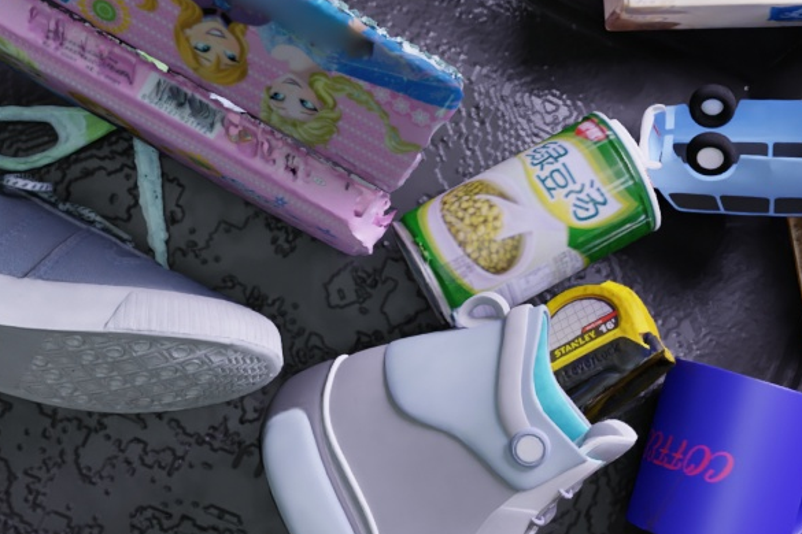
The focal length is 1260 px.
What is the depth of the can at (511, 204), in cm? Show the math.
Edge pixels: (416, 276), (642, 158)
Actual size ≈ 12.7 cm
Size in the image = √((642 − 416)² + (276 − 158)²) = 255 px
Depth = focal length × actual size ÷ size in the image = 1260 × 12.7 ÷ 255 = 62.8 cm
